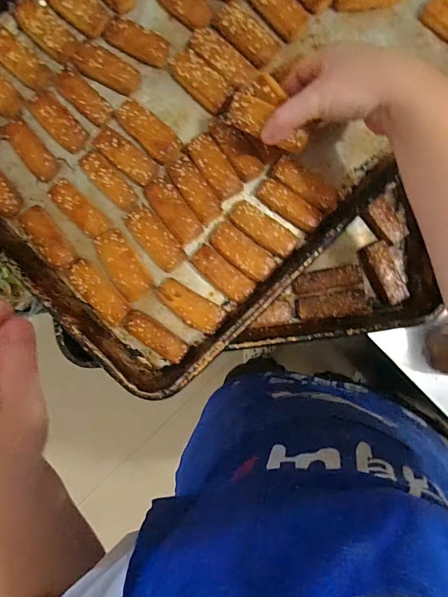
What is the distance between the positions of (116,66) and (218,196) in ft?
0.55

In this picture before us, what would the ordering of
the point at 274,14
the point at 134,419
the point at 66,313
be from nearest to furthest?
the point at 66,313, the point at 274,14, the point at 134,419

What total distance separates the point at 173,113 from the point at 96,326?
9.16 inches

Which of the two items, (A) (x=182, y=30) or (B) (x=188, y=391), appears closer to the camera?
(A) (x=182, y=30)

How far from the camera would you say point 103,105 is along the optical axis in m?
0.38

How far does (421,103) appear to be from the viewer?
0.828 feet

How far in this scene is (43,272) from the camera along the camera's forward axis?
37.9 centimetres

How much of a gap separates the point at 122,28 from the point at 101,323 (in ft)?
0.98

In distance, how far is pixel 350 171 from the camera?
388 millimetres

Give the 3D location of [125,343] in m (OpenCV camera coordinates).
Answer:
(-0.100, 0.045, 0.387)

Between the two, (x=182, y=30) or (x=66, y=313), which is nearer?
(x=66, y=313)

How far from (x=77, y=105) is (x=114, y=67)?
0.173ft

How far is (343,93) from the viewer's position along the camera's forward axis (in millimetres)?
274

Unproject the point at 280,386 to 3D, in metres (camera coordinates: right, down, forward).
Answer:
(0.090, 0.142, 0.614)

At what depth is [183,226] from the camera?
375 mm

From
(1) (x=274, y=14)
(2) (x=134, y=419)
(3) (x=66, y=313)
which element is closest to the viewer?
(3) (x=66, y=313)

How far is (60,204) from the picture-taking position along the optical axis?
378mm

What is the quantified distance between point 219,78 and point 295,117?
0.12 meters

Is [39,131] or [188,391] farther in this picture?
[188,391]

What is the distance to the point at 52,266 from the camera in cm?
37.7

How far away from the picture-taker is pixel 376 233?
42.3 cm

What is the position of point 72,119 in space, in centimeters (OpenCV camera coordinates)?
(-15.1, -17.9, 38.2)

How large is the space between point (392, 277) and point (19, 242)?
39.2 cm
